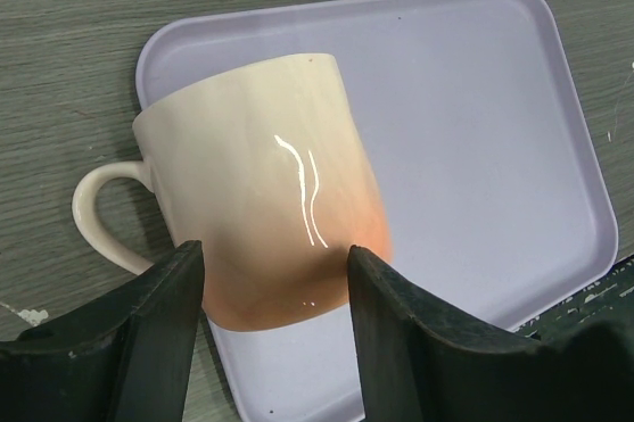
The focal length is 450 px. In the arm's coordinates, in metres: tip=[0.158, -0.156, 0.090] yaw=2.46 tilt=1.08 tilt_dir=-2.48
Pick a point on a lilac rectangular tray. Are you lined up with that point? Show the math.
Lilac rectangular tray: pixel (470, 123)
Going straight down, the gripper lands at: (273, 252)
Gap right in the picture ~ 0.172 m
Gap up in the picture ~ 0.092 m
Picture right, in the arm's axes = (cos(yaw), sin(yaw)) = (cos(2.46), sin(2.46)) = (-0.777, 0.630)
Picture up, in the arm's axes = (-sin(yaw), cos(yaw)) = (-0.630, -0.777)
Move = gap right * picture right + gap up * picture up = 0.172 * (-0.777, 0.630) + 0.092 * (-0.630, -0.777) = (-0.192, 0.037) m
Target = tip + move = (0.158, -0.156) + (-0.192, 0.037) = (-0.034, -0.119) m
Distance to move = sqrt((-0.192)**2 + 0.037**2) = 0.196 m
Lined up (within 0.02 m)? 0.196 >= 0.02, so no
